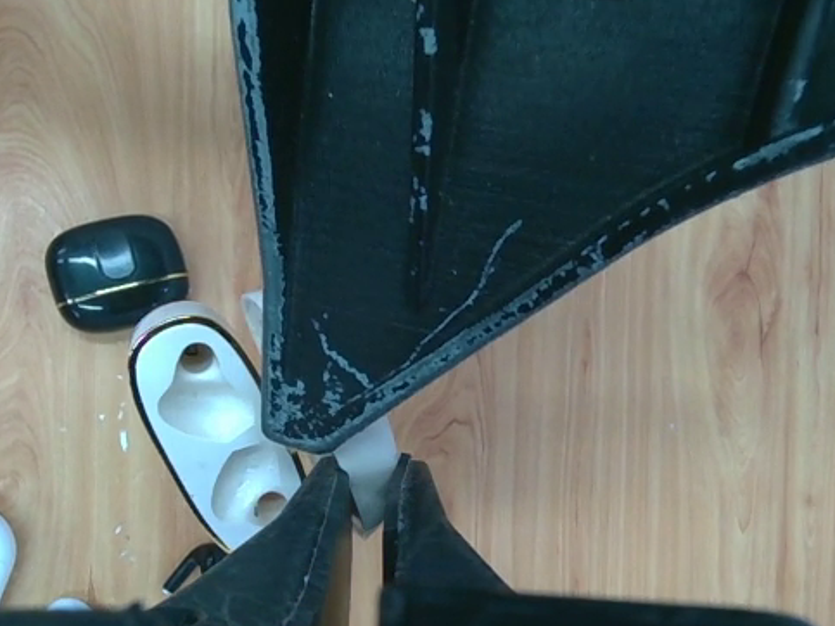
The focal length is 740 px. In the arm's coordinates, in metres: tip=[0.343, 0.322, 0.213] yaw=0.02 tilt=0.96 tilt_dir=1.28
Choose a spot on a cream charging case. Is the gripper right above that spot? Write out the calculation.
Cream charging case: pixel (191, 370)
Spot straight below the gripper: (211, 441)
Offset right in the picture ≈ -0.033 m
Offset up in the picture ≈ 0.022 m
Picture right, in the arm's axes = (cos(yaw), sin(yaw)) = (cos(0.02), sin(0.02)) = (1.000, 0.020)
Picture up, in the arm's axes = (-sin(yaw), cos(yaw)) = (-0.020, 1.000)
Move = offset right × picture right + offset up × picture up = -0.033 × (1.000, 0.020) + 0.022 × (-0.020, 1.000) = (-0.033, 0.021) m
Target = tip + move = (0.343, 0.322) + (-0.033, 0.021) = (0.310, 0.343) m
Distance to move = √((-0.033)² + 0.021²) = 0.039 m
Lined up (within 0.02 m)? 0.039 ≥ 0.02, so no
